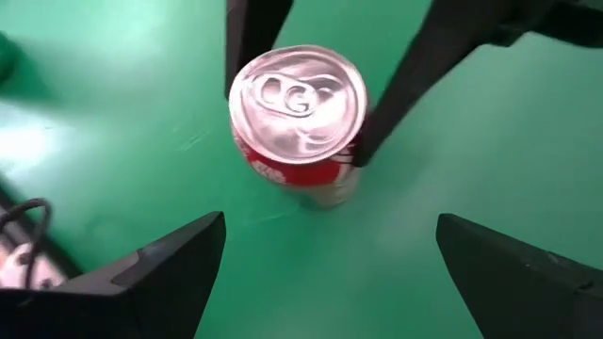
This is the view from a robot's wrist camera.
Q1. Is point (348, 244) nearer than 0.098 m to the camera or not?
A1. no

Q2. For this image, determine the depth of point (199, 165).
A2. 254 mm

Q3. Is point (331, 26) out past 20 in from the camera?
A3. no

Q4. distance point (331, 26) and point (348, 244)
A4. 186 mm

